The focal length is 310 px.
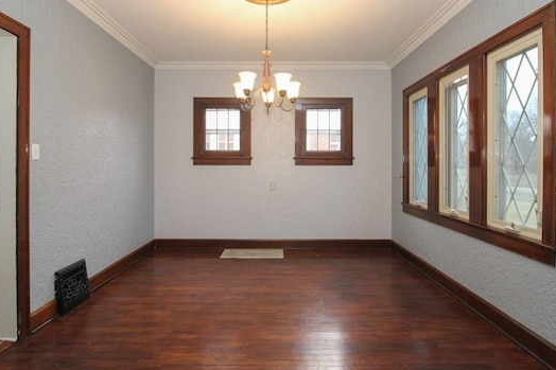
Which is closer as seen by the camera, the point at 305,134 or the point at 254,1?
the point at 254,1

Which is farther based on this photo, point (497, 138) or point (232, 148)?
point (232, 148)

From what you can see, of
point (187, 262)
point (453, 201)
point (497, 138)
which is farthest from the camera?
point (187, 262)

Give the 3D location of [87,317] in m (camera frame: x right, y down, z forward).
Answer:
(-1.52, 1.05, 2.52)

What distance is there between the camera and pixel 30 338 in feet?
7.22

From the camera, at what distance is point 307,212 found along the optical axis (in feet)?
15.2

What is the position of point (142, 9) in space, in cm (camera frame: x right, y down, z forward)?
(-128, -166, 290)

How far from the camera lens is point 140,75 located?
4.04 meters

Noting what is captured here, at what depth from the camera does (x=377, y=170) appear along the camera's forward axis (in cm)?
463

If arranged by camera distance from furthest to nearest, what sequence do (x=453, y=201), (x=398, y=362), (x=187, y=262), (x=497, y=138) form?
(x=187, y=262) → (x=453, y=201) → (x=497, y=138) → (x=398, y=362)

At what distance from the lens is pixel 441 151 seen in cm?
327

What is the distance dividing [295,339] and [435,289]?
1.67m

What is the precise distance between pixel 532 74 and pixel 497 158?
0.64m

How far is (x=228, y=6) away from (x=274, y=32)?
71cm

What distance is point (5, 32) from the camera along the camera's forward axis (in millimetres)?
2000

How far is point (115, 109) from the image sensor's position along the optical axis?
340cm

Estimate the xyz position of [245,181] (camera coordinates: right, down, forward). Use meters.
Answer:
(-0.48, -0.05, 4.61)

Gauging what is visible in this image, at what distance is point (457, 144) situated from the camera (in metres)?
3.05

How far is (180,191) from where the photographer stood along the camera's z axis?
181 inches

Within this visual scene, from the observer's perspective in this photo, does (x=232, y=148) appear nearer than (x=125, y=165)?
No

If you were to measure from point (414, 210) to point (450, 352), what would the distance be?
2002 mm

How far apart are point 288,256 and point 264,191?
988 millimetres

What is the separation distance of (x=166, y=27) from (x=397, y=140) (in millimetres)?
3237
